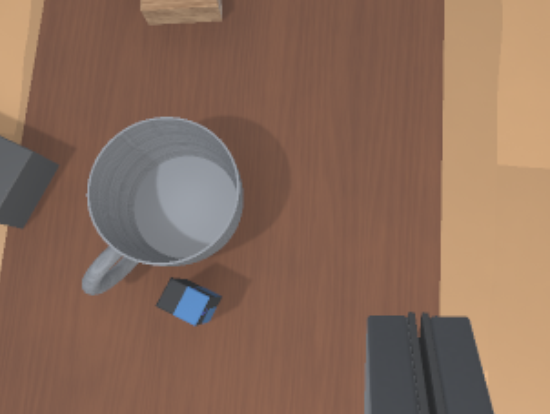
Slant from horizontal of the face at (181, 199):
0°
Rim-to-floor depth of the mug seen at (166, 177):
0.069 m
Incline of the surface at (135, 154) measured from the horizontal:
85°
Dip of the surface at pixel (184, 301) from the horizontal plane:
0°
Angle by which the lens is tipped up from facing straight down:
9°
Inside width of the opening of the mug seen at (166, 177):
0.084 m
